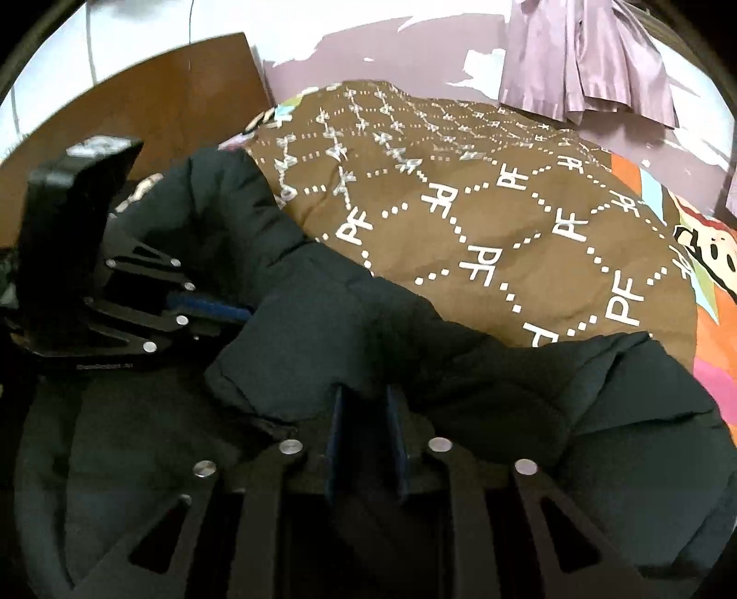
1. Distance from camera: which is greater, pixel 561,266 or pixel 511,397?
Pixel 561,266 is the farther one.
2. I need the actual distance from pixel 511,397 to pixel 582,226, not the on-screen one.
About 13.5 cm, straight-line.
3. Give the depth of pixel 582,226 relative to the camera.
Somewhere near 14.7 cm.
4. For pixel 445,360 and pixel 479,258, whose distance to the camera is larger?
I think pixel 479,258.
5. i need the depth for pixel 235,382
12.5 cm from the camera.
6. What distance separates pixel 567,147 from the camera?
Close to 21.4 cm.
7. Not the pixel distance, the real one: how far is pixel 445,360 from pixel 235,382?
They're about 10.4 cm apart.
